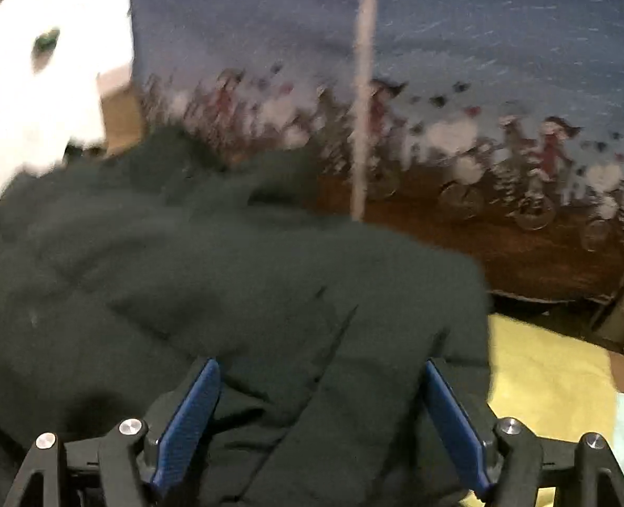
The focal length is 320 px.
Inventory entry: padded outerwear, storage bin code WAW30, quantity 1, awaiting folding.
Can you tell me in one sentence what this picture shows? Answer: A two-fingered gripper with blue pads is positioned over a dark, quilted-looking jacket or similar padded item, with a cloth printed with cartoon cyclists behind it.
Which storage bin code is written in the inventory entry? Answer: WAW30
which is deeper the surface at (x=502, y=138) or the jacket located at (x=220, y=290)
Tell me briefly. Answer: It would be the surface at (x=502, y=138).
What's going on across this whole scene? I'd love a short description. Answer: A dark, puffy piece of fabric that looks like a padded jacket fills much of the view, with two blue-padded gripper fingers in front of it. Behind it is a cloth printed with figures on bicycles, hearts and a brown lower band, with a pale vertical strip in front of it. Something yellow lies to the right, and the upper left corner is very bright.
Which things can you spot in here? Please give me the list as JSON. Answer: ["dark padded jacket-like item", "two gripper fingers with blue pads", "cloth printed with cartoon cyclists and hearts", "pale vertical cord or strip", "yellow fabric-like surface", "tan box-like object", "small green object"]
I want to know how far the surface at (x=108, y=128) is from the camera. Tell me briefly. Answer: I'd say 117.5cm.
